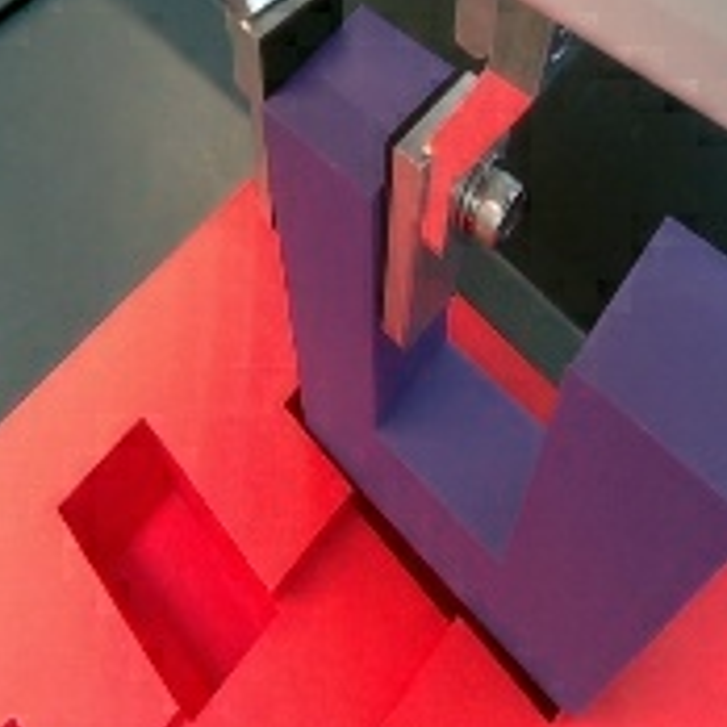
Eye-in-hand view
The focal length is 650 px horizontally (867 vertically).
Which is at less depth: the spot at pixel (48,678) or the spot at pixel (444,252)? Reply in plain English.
The spot at pixel (444,252) is closer to the camera.
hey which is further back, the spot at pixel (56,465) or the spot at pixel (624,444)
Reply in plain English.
The spot at pixel (56,465) is further away.
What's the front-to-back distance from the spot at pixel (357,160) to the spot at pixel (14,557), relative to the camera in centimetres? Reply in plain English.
6.3 cm more distance.
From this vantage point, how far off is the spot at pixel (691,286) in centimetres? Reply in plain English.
Looks like 11.2 cm.
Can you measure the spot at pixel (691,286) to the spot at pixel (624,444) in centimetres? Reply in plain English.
That's roughly 2.4 cm.
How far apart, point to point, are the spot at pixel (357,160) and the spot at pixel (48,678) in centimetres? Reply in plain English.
13.8 cm or so.
